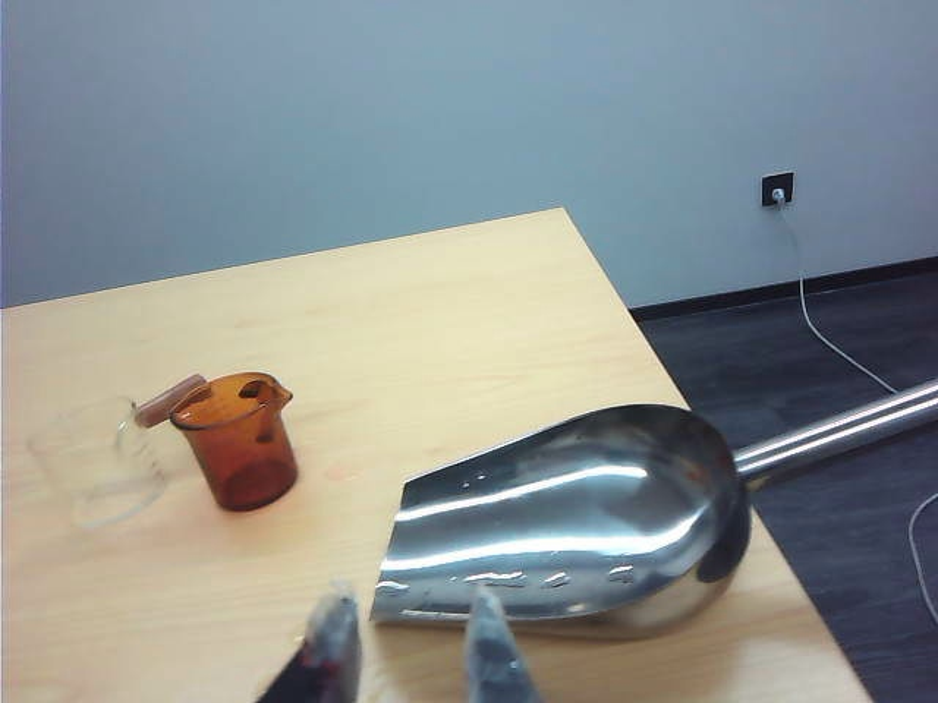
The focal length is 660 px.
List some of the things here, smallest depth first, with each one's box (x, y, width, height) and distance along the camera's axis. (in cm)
- metal scoop: [371, 381, 567, 256]; 29.3 cm
- amber glass cup: [170, 372, 128, 139]; 36.5 cm
- clear glass cup: [28, 397, 138, 130]; 38.4 cm
- black wall socket: [762, 171, 32, 36]; 189.2 cm

